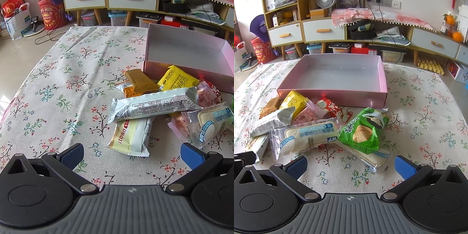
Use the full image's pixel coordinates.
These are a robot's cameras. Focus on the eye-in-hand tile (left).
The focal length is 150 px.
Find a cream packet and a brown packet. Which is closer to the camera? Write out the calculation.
Cream packet: at (130, 137), depth ≈ 20.8 cm
Brown packet: at (141, 82), depth ≈ 24.6 cm
Comparison: 20.8 < 24.6
Closer: cream packet
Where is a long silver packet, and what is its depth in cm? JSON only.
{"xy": [153, 105], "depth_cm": 20.4}
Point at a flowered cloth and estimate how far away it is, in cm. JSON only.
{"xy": [63, 93], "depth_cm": 27.5}
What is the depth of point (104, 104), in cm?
26.3
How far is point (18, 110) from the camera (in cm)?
24.8
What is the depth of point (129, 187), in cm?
6.1
